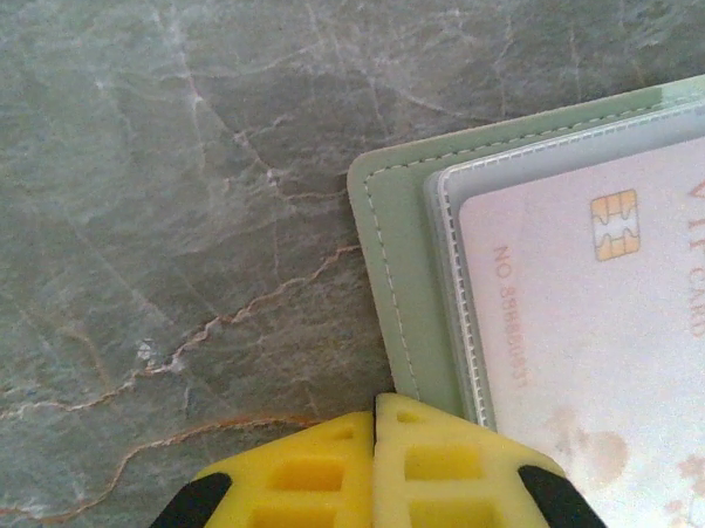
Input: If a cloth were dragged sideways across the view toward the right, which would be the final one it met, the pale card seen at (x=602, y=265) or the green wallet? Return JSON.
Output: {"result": "the pale card"}
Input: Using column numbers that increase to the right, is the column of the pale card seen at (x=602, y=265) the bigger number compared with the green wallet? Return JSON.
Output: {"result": "yes"}
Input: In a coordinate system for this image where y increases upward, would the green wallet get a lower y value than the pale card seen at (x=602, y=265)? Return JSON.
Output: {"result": "no"}
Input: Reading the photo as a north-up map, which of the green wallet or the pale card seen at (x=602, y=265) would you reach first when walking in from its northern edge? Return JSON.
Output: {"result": "the green wallet"}
